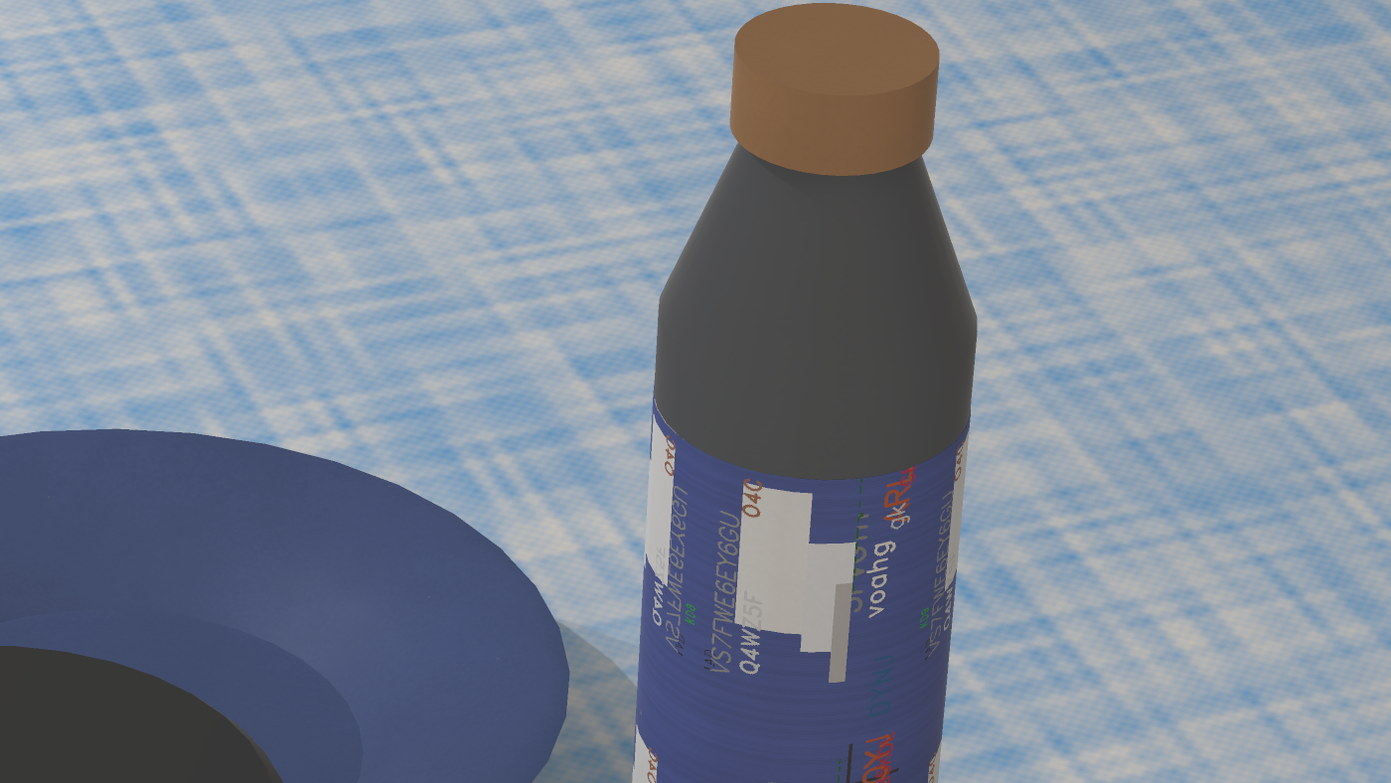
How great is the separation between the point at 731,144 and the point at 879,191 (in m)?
0.290

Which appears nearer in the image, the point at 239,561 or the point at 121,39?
the point at 239,561

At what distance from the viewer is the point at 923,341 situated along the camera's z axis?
0.785 metres

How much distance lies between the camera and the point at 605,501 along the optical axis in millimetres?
947

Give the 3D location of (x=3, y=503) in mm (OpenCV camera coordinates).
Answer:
(-117, 19, 908)

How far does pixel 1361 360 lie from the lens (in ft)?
3.295

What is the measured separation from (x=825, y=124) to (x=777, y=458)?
52 millimetres

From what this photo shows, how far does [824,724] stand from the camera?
0.811m

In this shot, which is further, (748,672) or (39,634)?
(39,634)

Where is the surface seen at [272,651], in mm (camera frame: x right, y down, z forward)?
(-70, 43, 892)

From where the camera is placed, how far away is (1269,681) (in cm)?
90.7

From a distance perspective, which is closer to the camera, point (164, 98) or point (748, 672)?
point (748, 672)

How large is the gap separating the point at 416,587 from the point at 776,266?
0.137 m

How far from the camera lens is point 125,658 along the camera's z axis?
2.914ft

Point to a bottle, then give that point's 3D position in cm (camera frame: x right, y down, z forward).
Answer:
(809, 427), at (1.7, 0.5, 78.4)

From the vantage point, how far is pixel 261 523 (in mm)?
909

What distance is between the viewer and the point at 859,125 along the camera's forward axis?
0.769 m

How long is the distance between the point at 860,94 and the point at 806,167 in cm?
1.4
